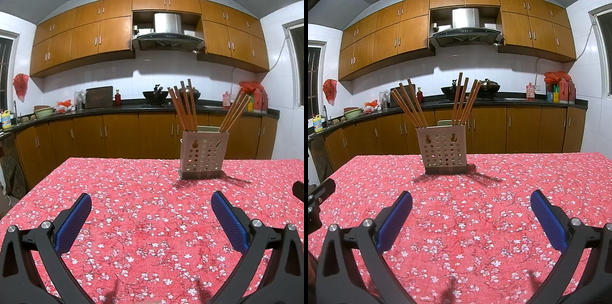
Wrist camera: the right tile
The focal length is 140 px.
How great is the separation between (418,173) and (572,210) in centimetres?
42.9

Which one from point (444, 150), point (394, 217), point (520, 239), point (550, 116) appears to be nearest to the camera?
point (394, 217)

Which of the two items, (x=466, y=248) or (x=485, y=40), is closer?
(x=466, y=248)

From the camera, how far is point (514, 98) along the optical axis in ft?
6.108

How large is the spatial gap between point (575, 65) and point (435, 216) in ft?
7.958

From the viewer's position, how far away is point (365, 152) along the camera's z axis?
5.528 feet

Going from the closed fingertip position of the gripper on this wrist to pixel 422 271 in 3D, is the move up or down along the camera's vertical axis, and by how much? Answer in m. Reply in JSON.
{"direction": "down", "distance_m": 0.142}

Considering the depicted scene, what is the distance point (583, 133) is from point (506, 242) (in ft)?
6.776

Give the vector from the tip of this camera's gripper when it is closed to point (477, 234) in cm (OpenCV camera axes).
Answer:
(1.7, 10.8, 9.2)

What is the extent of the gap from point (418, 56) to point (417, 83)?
0.417 meters

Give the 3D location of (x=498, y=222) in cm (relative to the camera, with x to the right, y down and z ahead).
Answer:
(7.2, 13.3, 24.0)

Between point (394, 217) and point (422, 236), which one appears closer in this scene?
point (394, 217)

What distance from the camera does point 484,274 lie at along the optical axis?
0.485 ft

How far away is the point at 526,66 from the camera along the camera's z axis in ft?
5.494

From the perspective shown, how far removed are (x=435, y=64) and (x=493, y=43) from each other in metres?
0.889

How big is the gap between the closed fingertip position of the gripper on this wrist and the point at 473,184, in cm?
24.3

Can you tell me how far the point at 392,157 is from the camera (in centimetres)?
55.2

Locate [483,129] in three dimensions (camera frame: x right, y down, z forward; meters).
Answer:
(0.244, -0.244, 1.508)

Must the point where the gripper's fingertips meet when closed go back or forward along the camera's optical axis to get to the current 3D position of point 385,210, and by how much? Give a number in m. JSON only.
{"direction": "back", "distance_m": 0.049}

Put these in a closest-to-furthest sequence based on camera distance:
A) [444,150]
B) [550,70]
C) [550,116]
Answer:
[444,150] < [550,116] < [550,70]

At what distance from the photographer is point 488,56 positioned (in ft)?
5.502

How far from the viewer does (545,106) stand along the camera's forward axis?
136.2 centimetres

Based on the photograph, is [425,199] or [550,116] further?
[550,116]

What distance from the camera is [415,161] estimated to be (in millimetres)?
511

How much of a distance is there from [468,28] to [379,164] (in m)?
1.631

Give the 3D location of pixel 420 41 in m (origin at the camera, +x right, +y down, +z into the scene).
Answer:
(-0.515, -1.334, 1.318)

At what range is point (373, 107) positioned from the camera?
1.909m
